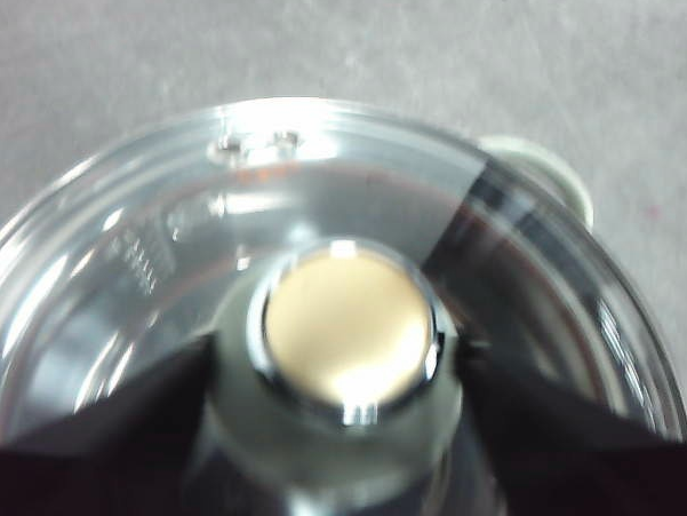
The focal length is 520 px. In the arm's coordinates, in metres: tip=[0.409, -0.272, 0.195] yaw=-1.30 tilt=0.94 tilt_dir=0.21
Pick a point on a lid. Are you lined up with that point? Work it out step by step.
Lid: pixel (207, 221)
Going straight down, the gripper lands at: (336, 347)
Offset right in the picture ≈ -0.051 m
Offset up in the picture ≈ 0.081 m
Picture right, in the arm's axes = (cos(yaw), sin(yaw)) = (cos(-1.30), sin(-1.30)) = (0.267, -0.964)
Picture up, in the arm's axes = (-sin(yaw), cos(yaw)) = (0.964, 0.267)
Move = offset right * picture right + offset up * picture up = -0.051 * (0.267, -0.964) + 0.081 * (0.964, 0.267) = (0.064, 0.071) m
Target = tip + move = (0.409, -0.272) + (0.064, 0.071) = (0.473, -0.201) m
Distance to move = sqrt(0.064^2 + 0.071^2) = 0.096 m
Lined up (within 0.02 m)? 0.096 >= 0.02, so no
